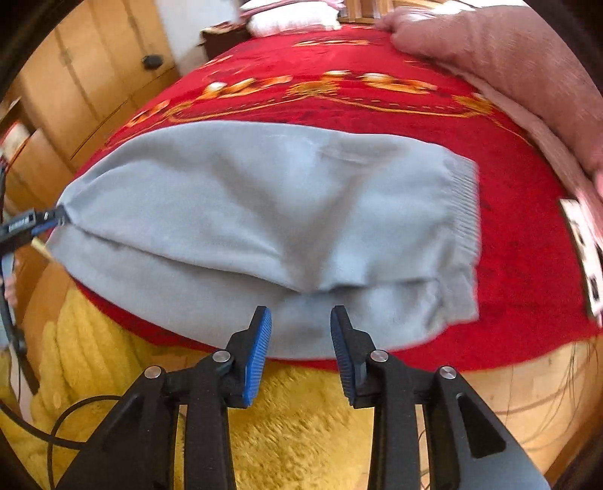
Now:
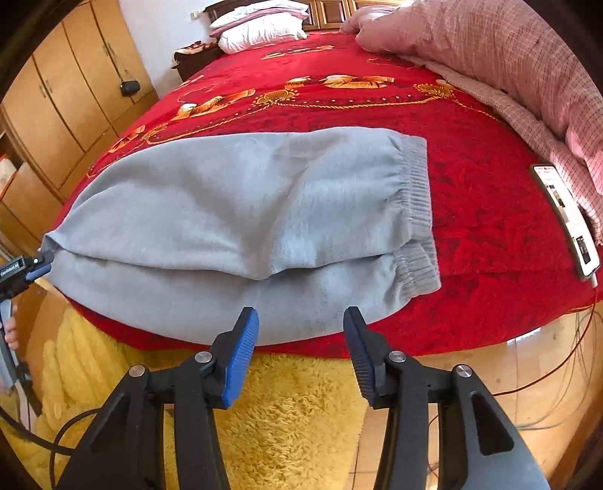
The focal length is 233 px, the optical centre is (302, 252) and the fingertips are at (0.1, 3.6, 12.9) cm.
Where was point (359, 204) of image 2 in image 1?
[413, 224]
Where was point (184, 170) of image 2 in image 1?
[217, 156]
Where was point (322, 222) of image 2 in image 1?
[375, 238]
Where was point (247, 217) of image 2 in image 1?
[290, 220]
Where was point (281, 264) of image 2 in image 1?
[331, 280]
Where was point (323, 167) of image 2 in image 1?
[379, 178]
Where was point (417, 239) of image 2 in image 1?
[462, 267]
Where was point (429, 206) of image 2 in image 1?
[476, 236]
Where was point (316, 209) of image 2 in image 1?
[370, 223]
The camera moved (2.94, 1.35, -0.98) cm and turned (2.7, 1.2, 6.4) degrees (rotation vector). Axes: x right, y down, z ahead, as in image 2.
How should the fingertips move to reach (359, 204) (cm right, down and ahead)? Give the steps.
Match in image 1: (413, 224)
Lens distortion: too large to triangulate
Depth ~ 15.8 cm
Right of the camera ~ 4.1 cm
Down from the camera ~ -3.4 cm
From the fingertips = (right, down, depth) - fingertips = (4.1, -3.4, 15.8) - (0.1, 3.6, 12.9) = (4.0, -7.0, 2.9) cm
Would the fingertips close on that exact spot? no
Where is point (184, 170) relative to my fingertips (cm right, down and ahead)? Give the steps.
Match in image 1: (217, 156)
Lens distortion: too large to triangulate
Depth ~ 22.5 cm
Right of the camera ~ -13.2 cm
Down from the camera ~ -9.2 cm
From the fingertips = (right, down, depth) - fingertips = (-13.2, -9.2, 22.5) - (0.1, 3.6, 12.9) = (-13.3, -12.8, 9.6) cm
Would the fingertips close on that exact spot? no
